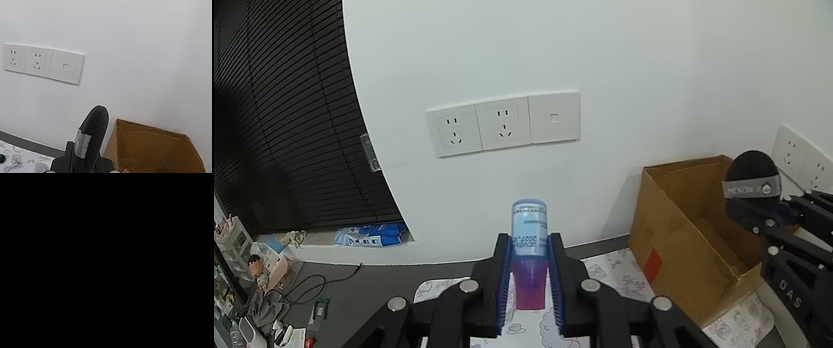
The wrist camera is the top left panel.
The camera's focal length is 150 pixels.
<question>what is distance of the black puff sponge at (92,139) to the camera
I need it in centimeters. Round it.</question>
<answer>7 cm</answer>
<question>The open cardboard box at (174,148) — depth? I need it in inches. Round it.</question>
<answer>18 in</answer>
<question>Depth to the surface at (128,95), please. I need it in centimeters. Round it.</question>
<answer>42 cm</answer>
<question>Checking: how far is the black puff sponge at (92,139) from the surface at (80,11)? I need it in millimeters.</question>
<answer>346 mm</answer>
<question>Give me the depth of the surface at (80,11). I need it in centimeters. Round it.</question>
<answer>34 cm</answer>
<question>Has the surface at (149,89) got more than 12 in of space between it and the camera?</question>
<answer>yep</answer>
